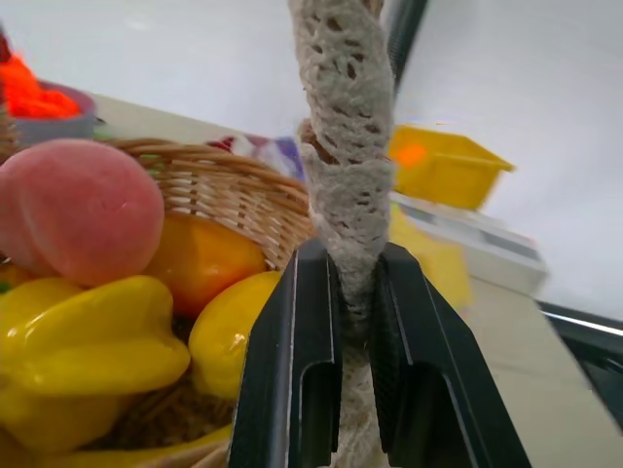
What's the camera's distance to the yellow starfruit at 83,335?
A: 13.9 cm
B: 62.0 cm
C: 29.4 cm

A: 13.9 cm

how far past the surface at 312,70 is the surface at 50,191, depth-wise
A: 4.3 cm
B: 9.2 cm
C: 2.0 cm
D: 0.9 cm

B: 9.2 cm

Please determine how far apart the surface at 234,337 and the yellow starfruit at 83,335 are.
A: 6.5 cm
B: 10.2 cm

A: 6.5 cm

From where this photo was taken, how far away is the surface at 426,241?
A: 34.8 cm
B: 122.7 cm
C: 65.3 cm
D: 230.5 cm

A: 34.8 cm

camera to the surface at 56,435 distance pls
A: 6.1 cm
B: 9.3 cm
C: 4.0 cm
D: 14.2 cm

D: 14.2 cm

